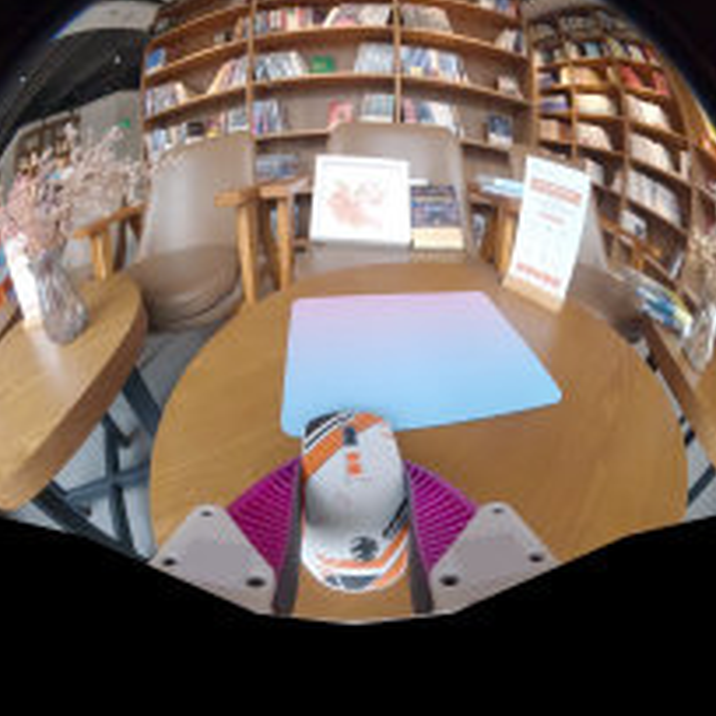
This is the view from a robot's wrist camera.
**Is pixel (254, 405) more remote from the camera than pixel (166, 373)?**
Nope

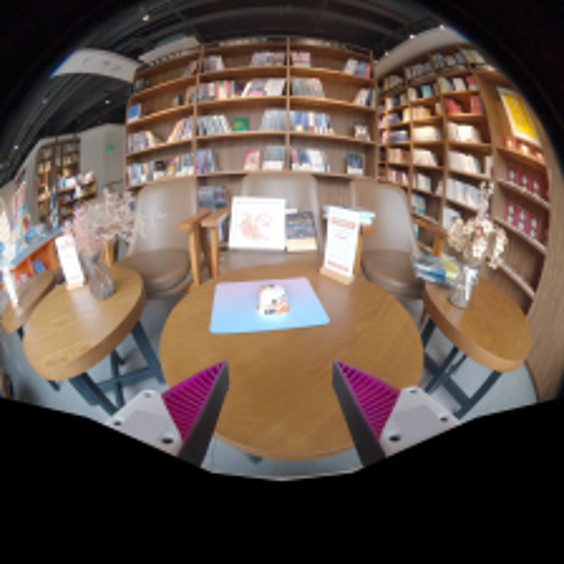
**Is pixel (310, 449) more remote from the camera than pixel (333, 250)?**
Nope

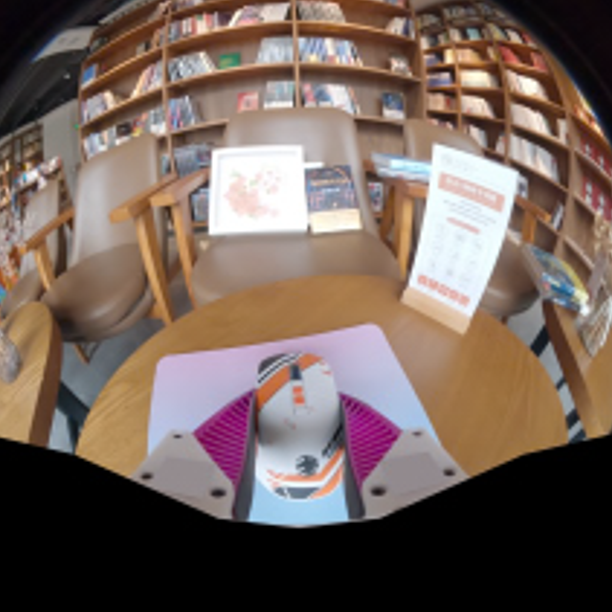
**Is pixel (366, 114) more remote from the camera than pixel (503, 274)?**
Yep

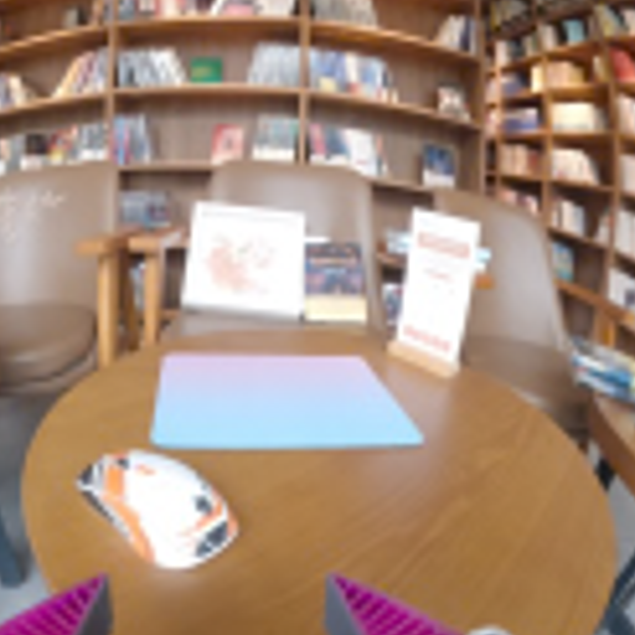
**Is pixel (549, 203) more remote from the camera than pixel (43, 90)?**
Yep

